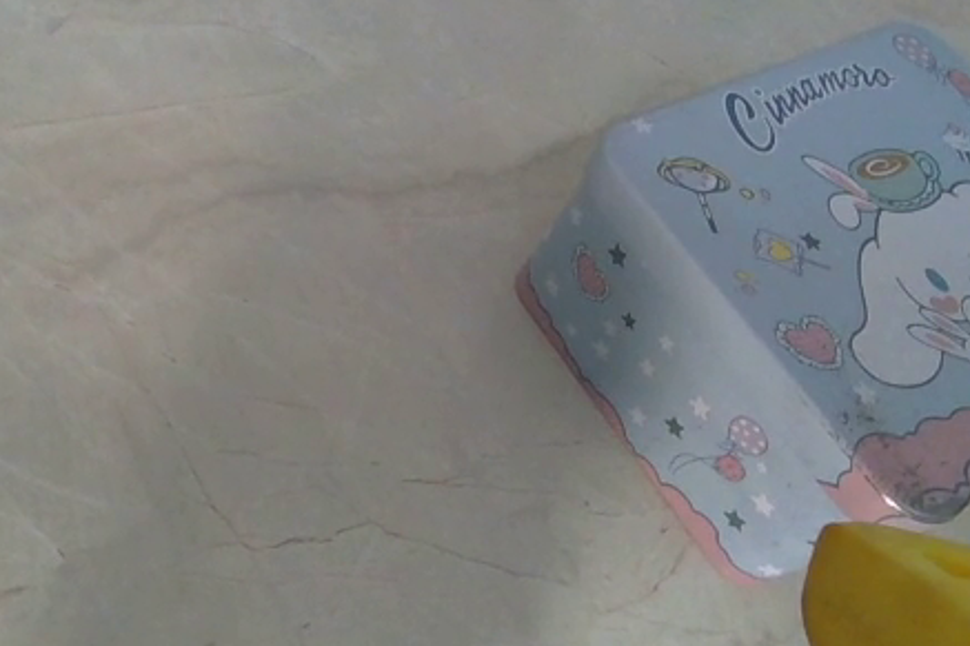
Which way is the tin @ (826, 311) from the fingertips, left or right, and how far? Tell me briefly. Looks like 0.121 m to the right.
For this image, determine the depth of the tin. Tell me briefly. The camera is 0.230 m from the tin.
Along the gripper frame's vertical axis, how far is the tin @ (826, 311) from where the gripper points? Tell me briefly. The gripper should go 0.044 m down.
